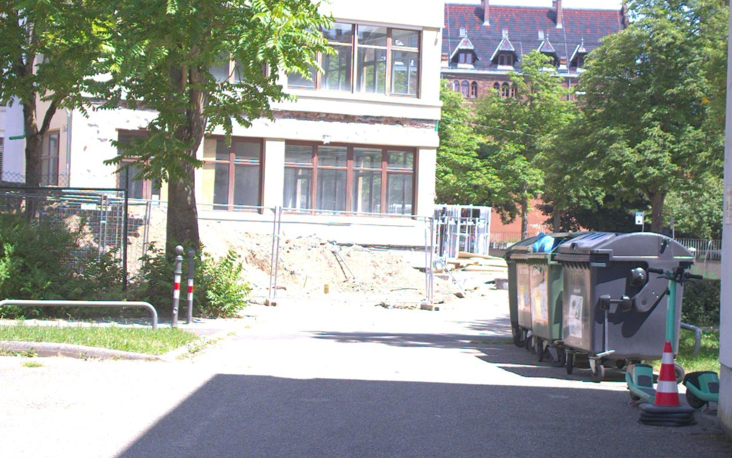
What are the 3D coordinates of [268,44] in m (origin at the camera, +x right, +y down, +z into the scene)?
(-1.31, -2.46, 20.84)

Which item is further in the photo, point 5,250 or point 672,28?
point 672,28

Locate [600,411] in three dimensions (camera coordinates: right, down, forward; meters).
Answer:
(1.89, 1.46, 12.56)

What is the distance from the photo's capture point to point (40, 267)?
73.1ft

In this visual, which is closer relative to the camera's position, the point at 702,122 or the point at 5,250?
the point at 5,250

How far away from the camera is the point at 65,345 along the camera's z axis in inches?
611

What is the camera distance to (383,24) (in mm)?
53861

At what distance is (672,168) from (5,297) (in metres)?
44.8

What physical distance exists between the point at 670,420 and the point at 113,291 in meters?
12.8

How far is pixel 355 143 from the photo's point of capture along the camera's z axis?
53689 mm

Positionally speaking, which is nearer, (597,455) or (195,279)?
(597,455)

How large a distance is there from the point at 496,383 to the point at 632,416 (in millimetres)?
2446

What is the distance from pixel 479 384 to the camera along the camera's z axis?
47.1 feet

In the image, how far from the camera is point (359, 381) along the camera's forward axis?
14174mm

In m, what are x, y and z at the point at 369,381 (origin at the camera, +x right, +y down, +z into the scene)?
(0.03, 1.38, 14.17)

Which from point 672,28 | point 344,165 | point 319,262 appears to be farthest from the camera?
point 672,28

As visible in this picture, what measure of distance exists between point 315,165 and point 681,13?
1959 cm

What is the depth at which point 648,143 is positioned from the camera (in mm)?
65424

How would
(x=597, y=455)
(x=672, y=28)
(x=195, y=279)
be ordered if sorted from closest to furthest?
(x=597, y=455) < (x=195, y=279) < (x=672, y=28)

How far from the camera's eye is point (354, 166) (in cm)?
5374

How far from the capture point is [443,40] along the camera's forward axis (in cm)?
5481

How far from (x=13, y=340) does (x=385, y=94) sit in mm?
38853

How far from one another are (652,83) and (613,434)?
54730 millimetres
